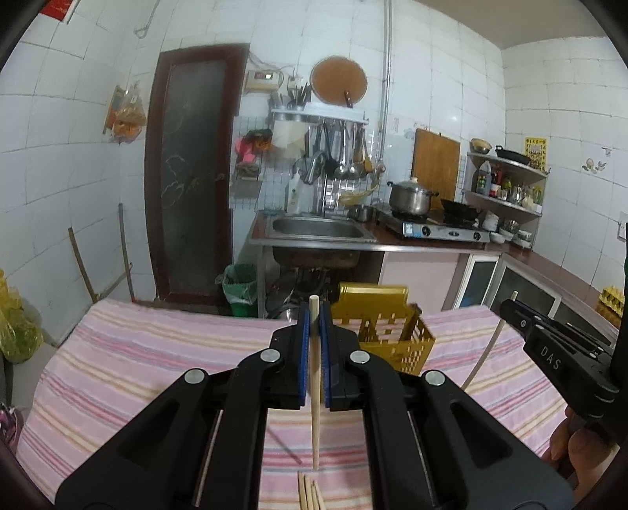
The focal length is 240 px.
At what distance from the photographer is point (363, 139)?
139.3 centimetres

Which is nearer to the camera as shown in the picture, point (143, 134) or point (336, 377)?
point (336, 377)

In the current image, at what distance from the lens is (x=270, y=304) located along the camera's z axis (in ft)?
4.778

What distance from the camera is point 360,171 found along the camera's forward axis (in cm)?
144.6

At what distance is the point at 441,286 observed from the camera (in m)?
1.330

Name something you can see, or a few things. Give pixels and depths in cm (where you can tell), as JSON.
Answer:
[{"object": "tabletop", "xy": [137, 373], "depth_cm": 28.0}, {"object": "basket", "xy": [387, 337]}]

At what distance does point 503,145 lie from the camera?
1604mm

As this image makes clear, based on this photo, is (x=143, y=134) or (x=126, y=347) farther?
(x=143, y=134)

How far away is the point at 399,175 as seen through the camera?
61.10 inches

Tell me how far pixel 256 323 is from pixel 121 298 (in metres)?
1.574

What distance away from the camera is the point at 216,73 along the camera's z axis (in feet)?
3.792

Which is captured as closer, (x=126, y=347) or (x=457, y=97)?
(x=126, y=347)

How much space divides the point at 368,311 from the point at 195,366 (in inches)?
11.61

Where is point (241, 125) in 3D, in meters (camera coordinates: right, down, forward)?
(-0.444, -0.765, 1.304)

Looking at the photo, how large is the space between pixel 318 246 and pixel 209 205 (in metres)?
0.876

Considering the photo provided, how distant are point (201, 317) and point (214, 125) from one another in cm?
129.6

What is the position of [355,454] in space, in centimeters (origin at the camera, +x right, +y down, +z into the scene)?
(5.3, 26.2, 22.6)

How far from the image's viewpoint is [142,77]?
1026 millimetres
